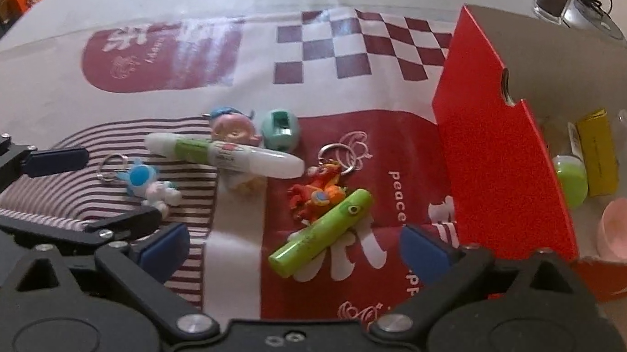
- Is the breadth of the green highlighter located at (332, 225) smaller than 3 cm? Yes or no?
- Yes
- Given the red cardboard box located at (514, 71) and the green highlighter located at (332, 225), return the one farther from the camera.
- The red cardboard box
